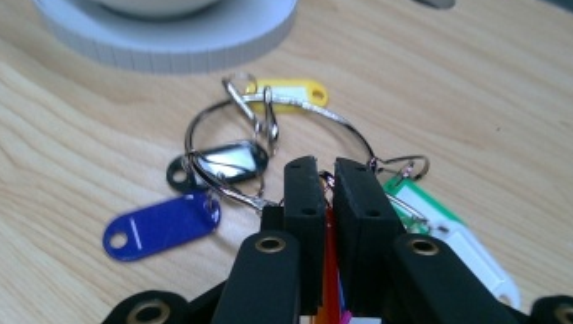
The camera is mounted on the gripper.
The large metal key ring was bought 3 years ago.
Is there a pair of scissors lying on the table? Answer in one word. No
Is it the surface at <479, 116> or the green tag near <422, 205> that's farther from the camera? Reply in plain English. The surface at <479, 116>, by depth.
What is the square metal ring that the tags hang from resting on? The ring is round; it's on a wooden surface.
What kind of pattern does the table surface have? Light wood grain
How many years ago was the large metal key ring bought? 3 years ago
